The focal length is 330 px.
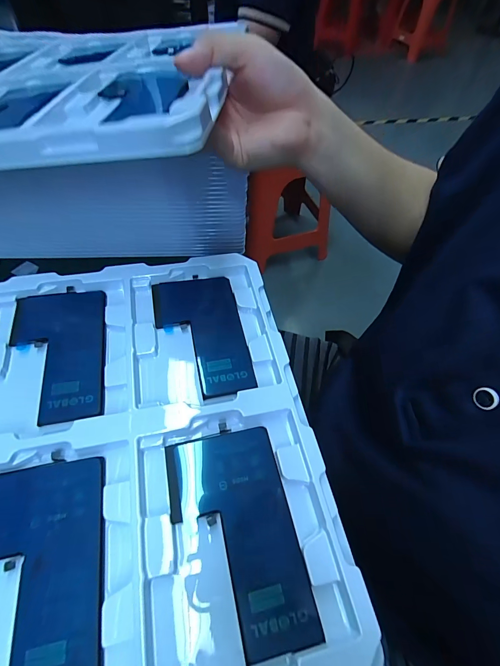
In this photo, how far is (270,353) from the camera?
247 millimetres

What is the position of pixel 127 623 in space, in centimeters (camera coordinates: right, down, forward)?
(-5.8, 13.8, 15.5)

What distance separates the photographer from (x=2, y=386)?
22.2cm

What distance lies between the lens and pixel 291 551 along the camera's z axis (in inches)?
6.95

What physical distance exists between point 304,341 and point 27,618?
1.468ft

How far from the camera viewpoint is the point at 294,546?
178 mm

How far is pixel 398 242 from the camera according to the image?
1.173 ft

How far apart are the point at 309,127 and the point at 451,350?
0.195 m

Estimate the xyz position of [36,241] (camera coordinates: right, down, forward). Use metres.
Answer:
(-0.257, -0.110, 0.402)

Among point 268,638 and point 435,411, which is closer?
point 268,638

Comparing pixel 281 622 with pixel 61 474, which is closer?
pixel 281 622

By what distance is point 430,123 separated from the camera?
206.3cm

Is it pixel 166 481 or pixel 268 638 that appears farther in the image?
pixel 166 481

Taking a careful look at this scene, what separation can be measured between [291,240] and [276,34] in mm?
635

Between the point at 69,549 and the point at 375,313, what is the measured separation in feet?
4.691

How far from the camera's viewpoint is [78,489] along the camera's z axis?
0.188 meters

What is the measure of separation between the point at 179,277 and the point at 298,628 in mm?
245

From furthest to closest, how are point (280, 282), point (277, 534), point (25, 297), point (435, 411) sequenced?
point (280, 282)
point (25, 297)
point (435, 411)
point (277, 534)

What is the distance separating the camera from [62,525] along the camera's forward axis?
0.176 metres

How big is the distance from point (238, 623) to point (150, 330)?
0.610 feet

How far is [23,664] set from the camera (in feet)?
0.474

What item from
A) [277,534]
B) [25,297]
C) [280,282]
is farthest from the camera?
[280,282]

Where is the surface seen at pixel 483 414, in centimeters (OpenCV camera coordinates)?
(12.4, 4.3, 17.8)
